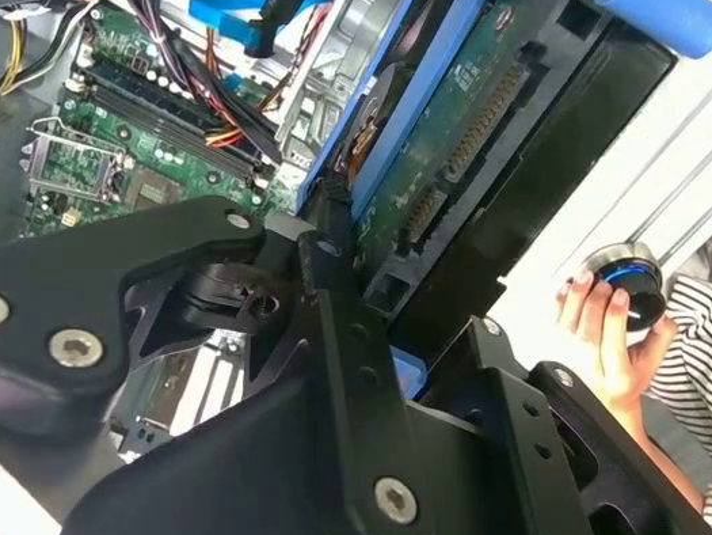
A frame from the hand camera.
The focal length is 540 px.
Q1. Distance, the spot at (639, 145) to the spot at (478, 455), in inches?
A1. About 16.9 in

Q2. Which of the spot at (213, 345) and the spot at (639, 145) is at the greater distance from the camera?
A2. The spot at (213, 345)

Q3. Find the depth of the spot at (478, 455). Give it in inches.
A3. About 3.4 in

